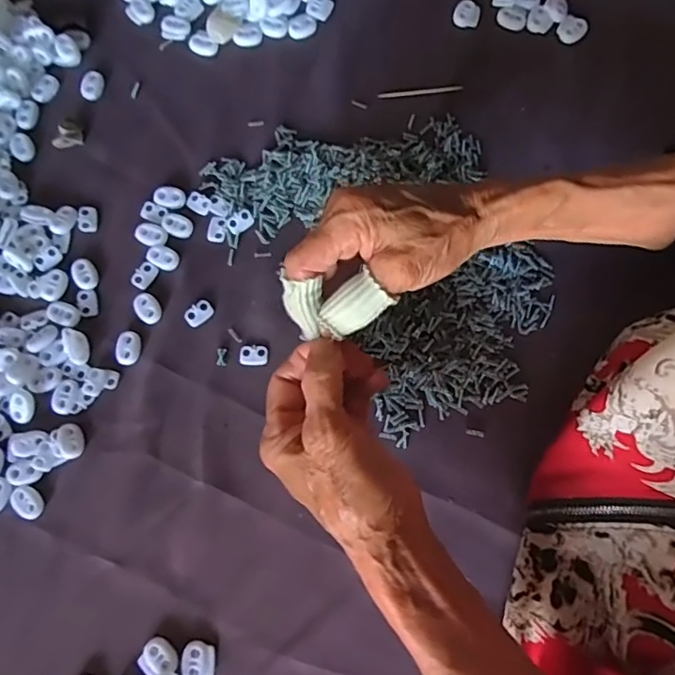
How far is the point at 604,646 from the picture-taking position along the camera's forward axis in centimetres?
29.6

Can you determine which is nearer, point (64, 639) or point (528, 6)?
point (64, 639)

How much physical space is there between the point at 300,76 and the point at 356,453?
0.304 metres

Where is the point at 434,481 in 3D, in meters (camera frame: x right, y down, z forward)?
(0.062, 0.092, 0.364)

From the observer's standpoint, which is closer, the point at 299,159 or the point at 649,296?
the point at 649,296

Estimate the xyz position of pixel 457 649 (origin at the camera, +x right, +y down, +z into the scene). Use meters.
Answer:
(0.056, 0.146, 0.268)

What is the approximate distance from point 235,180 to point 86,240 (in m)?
0.114

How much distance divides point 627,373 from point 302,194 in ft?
0.791

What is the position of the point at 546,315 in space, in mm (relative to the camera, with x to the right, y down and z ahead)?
(142, -15, 387)

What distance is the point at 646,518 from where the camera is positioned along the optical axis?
0.296m

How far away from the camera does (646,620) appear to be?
28.4cm

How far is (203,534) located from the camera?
1.166 feet

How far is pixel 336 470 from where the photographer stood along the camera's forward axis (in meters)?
0.277

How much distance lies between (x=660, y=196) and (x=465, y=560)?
23.6 centimetres

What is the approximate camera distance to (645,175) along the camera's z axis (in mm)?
306

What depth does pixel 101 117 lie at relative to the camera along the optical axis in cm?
43.0

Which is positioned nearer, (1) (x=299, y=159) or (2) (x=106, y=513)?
(2) (x=106, y=513)

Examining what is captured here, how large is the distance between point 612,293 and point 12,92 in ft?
1.480

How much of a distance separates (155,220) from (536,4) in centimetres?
33.6

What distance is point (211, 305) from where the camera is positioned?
0.391 meters
